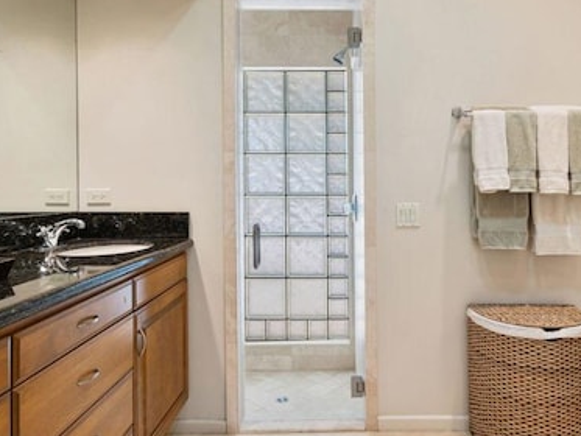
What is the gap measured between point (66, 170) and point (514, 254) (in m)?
2.22

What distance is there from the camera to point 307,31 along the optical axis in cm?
299

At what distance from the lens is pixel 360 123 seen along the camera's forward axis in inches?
83.8

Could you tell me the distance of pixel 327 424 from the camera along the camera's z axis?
2.20m

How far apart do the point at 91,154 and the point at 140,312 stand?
94 centimetres

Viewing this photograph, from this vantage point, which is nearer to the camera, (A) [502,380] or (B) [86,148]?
(A) [502,380]

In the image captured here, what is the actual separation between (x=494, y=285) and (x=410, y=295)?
419mm

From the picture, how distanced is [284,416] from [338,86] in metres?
2.12

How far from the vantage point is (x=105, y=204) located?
222cm

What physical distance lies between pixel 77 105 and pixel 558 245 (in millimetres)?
2398

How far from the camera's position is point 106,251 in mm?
1867

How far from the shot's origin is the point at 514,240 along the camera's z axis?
6.23 ft

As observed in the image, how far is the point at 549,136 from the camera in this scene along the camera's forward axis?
1.81m

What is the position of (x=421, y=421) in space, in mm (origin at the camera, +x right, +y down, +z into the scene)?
(654, 995, 2100)

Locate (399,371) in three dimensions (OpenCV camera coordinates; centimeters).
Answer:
(55, 75, 211)

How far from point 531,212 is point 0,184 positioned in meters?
2.35

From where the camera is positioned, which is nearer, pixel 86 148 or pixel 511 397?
pixel 511 397

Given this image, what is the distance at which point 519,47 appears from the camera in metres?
1.95

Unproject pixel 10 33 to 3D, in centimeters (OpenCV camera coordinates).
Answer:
(-117, -79, 192)

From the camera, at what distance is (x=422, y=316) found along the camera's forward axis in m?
2.08

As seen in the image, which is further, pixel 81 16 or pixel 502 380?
pixel 81 16
